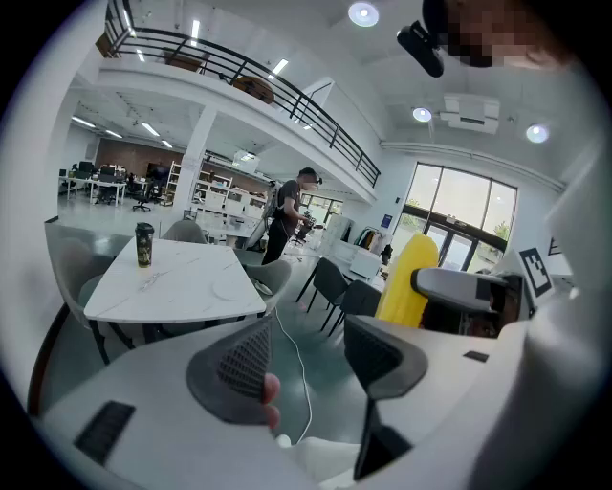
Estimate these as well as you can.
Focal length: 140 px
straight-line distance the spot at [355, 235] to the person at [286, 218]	13.0 ft
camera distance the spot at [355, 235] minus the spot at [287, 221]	11.3 ft
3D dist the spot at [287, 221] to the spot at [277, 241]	0.9 ft
